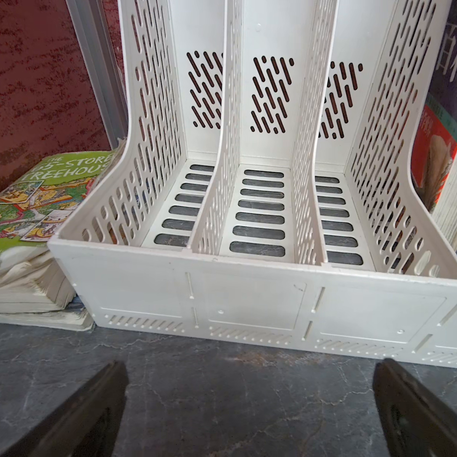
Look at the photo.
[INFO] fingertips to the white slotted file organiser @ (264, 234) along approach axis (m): 0.188
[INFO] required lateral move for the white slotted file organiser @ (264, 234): right
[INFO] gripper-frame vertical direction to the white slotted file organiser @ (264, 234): down
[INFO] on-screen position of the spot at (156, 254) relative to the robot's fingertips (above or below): above
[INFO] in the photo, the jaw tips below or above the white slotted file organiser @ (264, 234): below
